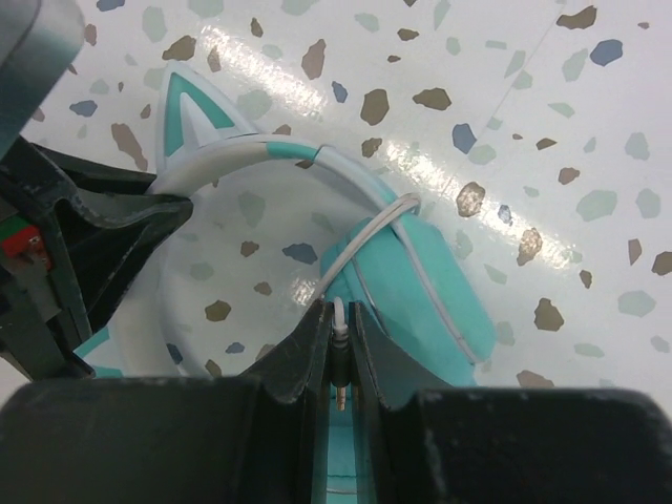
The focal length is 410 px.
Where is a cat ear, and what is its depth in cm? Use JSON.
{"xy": [196, 116], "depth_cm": 18.3}
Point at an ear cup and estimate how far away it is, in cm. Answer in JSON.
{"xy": [412, 320], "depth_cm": 16.3}
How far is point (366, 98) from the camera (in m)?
0.219
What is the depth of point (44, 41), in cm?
6.5
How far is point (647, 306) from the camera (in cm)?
22.2
